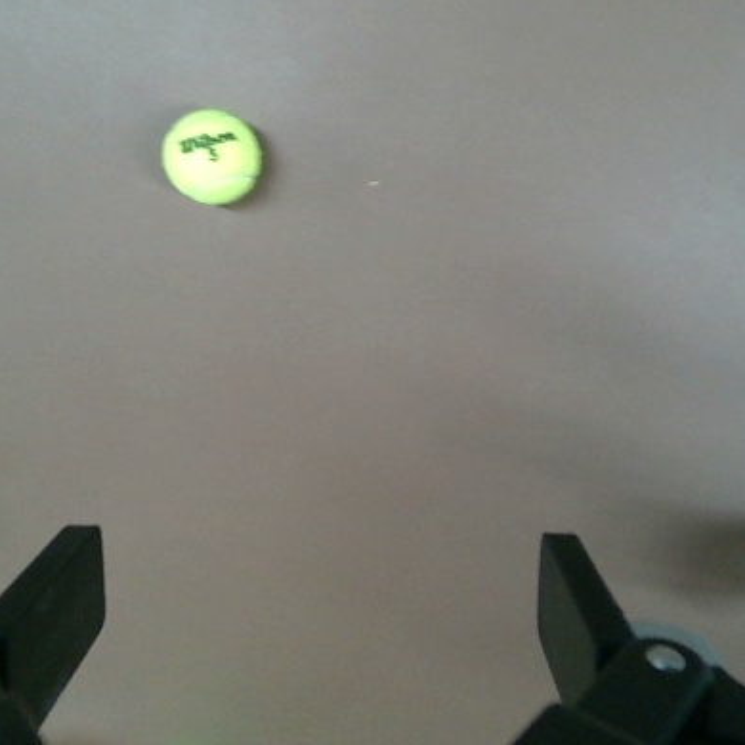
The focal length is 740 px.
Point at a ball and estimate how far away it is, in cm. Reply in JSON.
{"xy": [212, 151], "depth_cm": 52.3}
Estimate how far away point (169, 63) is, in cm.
57.3
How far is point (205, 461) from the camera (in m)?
0.63
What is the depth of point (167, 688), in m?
0.67
